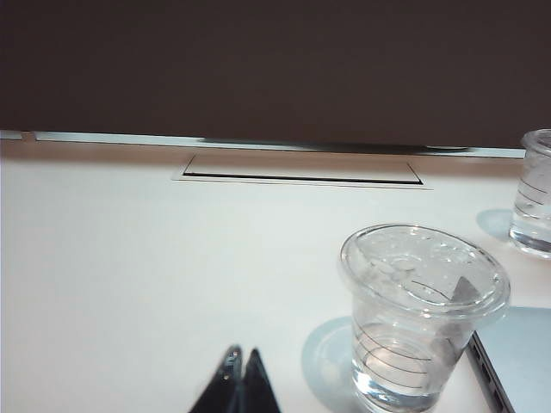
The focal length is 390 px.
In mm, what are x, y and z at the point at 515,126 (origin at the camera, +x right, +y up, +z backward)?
(424, 147, -717)

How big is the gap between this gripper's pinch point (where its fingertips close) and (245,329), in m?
0.255

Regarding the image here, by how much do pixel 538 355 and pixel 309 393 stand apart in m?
0.172

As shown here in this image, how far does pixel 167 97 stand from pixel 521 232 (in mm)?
614

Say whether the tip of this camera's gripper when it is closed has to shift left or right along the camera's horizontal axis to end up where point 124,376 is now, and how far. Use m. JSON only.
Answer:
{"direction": "left", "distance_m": 0.110}

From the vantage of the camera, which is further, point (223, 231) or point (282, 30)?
point (282, 30)

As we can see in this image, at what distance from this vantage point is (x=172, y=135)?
0.773 metres

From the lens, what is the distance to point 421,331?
0.220 meters

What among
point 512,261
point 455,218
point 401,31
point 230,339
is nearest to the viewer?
point 230,339

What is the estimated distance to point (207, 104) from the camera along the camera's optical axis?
0.736 m

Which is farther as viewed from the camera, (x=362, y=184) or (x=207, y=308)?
(x=362, y=184)

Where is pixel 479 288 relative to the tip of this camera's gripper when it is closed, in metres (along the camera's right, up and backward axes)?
(0.125, -0.010, -0.135)

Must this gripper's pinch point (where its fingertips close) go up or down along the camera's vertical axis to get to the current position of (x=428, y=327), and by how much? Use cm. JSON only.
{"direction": "down", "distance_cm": 2.8}

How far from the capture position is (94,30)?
2.244 ft

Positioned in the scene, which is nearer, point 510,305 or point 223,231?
point 510,305

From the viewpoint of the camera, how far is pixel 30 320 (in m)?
0.346

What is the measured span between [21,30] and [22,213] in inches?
15.12

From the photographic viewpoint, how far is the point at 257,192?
60.0cm

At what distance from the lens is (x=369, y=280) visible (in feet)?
0.751

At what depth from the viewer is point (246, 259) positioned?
436 mm

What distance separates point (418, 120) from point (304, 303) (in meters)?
0.491

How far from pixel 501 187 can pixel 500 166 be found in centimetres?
10.5

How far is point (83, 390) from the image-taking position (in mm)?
284

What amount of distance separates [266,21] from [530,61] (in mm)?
449

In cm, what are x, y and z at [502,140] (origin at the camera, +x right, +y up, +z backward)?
(40.8, 12.5, -73.1)

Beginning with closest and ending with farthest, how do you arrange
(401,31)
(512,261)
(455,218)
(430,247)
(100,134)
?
(430,247) → (512,261) → (455,218) → (401,31) → (100,134)

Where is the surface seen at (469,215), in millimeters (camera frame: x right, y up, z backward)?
(258, -11, -543)
